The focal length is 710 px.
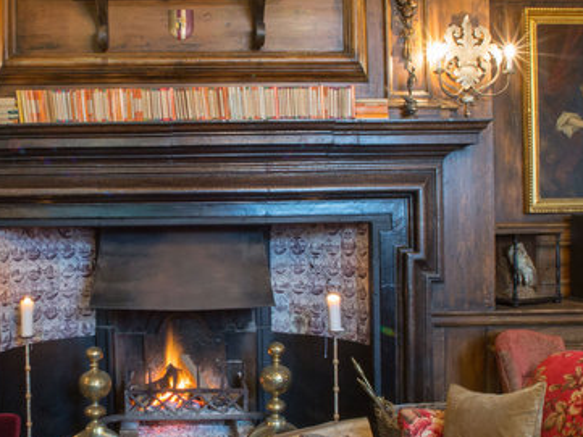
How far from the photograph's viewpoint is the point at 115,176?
343 centimetres

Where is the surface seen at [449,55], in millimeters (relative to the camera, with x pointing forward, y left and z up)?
(3748, -778, 842)

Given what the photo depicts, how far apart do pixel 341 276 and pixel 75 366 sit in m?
1.59

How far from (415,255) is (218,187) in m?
1.05

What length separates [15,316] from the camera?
371 centimetres

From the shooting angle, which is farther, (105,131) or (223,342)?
(223,342)

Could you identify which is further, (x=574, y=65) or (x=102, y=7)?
(x=574, y=65)

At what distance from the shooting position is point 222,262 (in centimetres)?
389

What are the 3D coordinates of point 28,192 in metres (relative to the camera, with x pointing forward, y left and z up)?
(3.36, 1.31, 0.13)

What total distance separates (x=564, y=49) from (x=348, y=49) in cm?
145

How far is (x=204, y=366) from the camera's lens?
4157 mm

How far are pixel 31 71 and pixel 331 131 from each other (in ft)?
5.04

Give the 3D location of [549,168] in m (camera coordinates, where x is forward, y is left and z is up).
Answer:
(4.40, -1.45, 0.31)

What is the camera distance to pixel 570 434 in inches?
99.8

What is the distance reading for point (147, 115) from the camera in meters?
3.40

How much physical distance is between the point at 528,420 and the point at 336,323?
53.3 inches

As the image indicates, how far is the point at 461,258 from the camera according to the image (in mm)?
3838

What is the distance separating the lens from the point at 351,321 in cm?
402

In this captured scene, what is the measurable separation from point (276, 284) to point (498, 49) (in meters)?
1.72

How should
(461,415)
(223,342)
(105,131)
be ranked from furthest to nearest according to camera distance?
(223,342) → (105,131) → (461,415)

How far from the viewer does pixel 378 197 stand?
3.73 metres

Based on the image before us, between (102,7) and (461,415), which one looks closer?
(461,415)

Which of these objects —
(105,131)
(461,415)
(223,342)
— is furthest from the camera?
(223,342)
